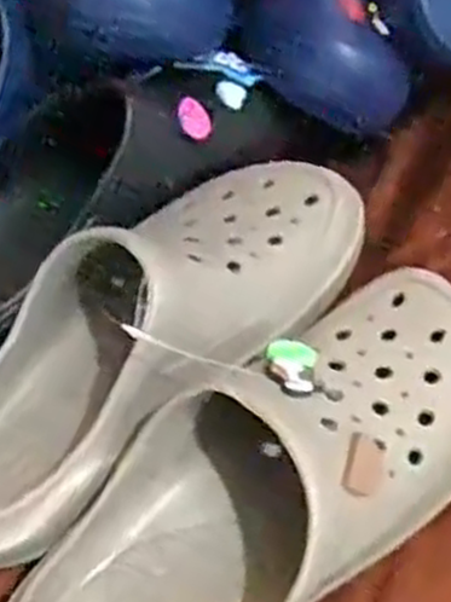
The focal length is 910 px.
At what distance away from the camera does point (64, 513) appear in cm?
41.7

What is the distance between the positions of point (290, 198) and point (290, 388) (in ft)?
0.45

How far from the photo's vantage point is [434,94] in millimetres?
594

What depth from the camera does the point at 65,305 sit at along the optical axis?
1.599ft

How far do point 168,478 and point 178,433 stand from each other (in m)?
0.02

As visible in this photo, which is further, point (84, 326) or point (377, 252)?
point (377, 252)

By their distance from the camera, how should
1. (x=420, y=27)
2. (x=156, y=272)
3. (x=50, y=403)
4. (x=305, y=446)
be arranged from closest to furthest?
(x=305, y=446)
(x=156, y=272)
(x=50, y=403)
(x=420, y=27)

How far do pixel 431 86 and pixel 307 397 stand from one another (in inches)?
10.51

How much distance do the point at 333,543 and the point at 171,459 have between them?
95 millimetres

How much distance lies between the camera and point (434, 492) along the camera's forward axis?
0.43m

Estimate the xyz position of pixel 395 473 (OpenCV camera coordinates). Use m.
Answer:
(0.079, 0.080, 0.414)

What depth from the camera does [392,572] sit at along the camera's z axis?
0.45 m

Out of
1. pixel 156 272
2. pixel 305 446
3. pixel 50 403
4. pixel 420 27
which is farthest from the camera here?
pixel 420 27

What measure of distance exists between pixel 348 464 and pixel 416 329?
0.10m

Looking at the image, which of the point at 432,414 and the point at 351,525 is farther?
the point at 432,414

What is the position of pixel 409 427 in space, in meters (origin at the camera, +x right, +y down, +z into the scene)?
(0.088, 0.061, 0.432)

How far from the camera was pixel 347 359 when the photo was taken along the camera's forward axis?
0.45 metres

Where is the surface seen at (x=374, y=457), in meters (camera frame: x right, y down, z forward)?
(0.068, 0.071, 0.408)

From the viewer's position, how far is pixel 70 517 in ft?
1.37

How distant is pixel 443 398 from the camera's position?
0.45 m

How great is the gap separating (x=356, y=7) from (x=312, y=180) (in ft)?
0.43

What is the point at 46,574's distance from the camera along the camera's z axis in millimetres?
397

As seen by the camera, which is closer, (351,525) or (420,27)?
(351,525)
